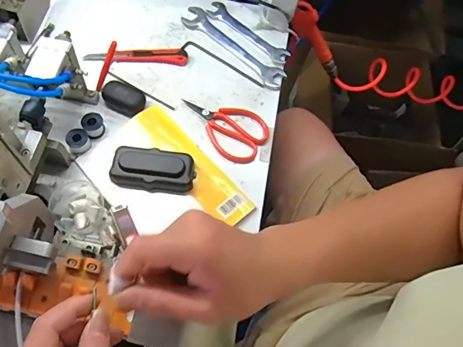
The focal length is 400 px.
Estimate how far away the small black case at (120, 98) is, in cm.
57.3
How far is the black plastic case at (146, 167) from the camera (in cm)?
52.6
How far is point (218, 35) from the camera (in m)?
0.620
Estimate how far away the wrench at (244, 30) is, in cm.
63.8
